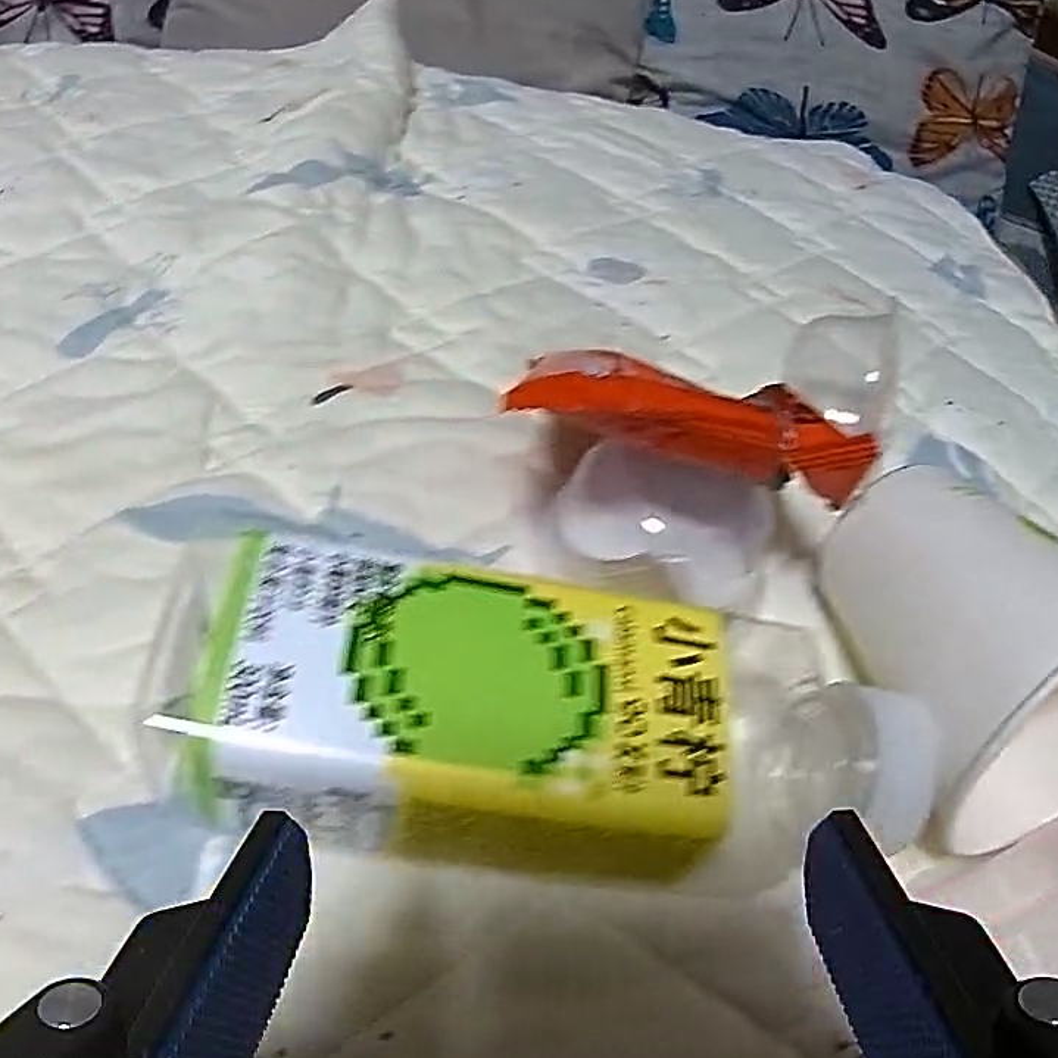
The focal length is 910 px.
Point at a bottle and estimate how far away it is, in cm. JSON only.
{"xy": [451, 712], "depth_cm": 15.9}
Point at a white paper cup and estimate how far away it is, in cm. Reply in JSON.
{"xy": [1039, 659], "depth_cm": 16.9}
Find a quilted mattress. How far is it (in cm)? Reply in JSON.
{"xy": [278, 308], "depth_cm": 28.5}
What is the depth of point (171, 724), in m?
0.147
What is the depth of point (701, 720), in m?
0.170
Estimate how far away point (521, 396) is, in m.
0.204
